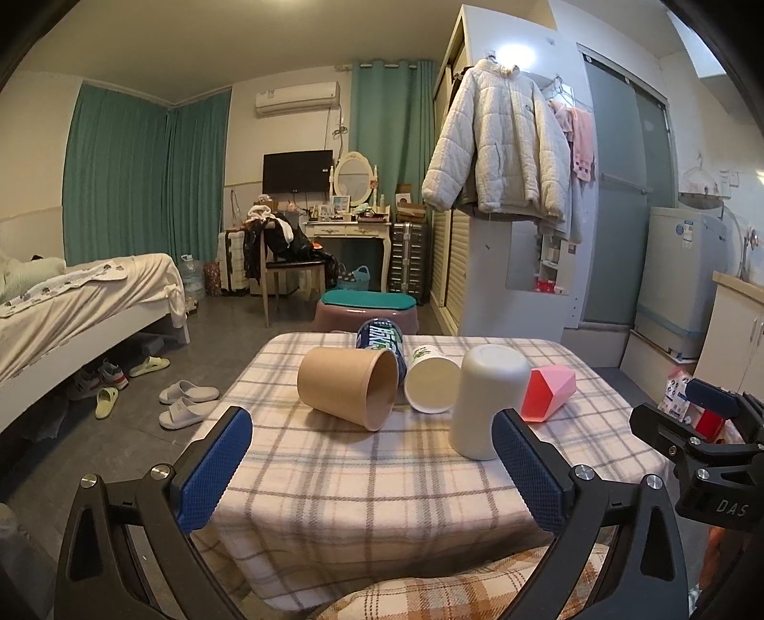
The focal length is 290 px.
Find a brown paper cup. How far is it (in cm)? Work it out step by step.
Pixel: (351, 384)
Edges: (345, 419), (348, 348)
Apparent size = √((348 - 345)² + (419 - 348)²) = 71 px
Actual size ≈ 7.4 cm
Depth = focal length · actual size / apparent size = 290 · 7.4 / 71 = 30.2 cm
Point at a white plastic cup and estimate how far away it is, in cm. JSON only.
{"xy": [430, 388], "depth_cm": 33.3}
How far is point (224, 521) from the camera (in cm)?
19.3
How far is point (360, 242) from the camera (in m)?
2.58
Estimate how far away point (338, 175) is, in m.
2.55
